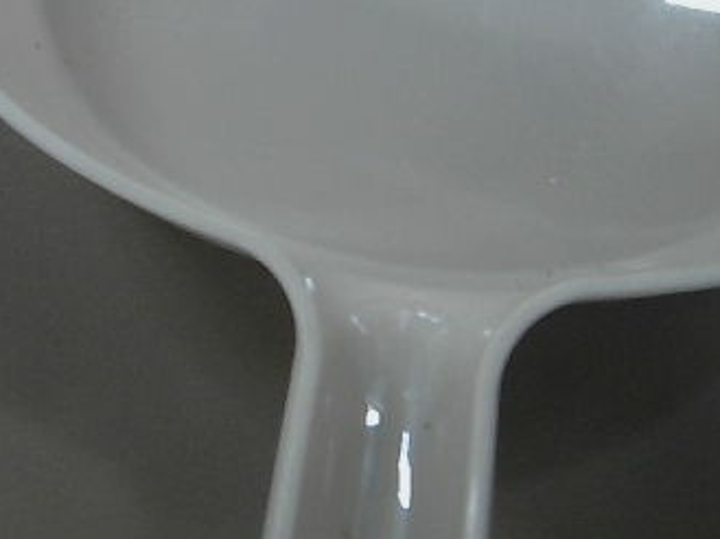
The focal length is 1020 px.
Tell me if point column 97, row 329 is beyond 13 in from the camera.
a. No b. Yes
a
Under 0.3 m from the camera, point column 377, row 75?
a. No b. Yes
b
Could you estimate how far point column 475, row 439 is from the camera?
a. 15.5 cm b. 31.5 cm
a
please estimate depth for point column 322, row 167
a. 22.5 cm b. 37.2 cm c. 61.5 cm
a
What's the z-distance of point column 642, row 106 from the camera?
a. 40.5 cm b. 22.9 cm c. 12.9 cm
b
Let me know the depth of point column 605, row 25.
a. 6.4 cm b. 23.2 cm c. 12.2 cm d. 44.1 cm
b
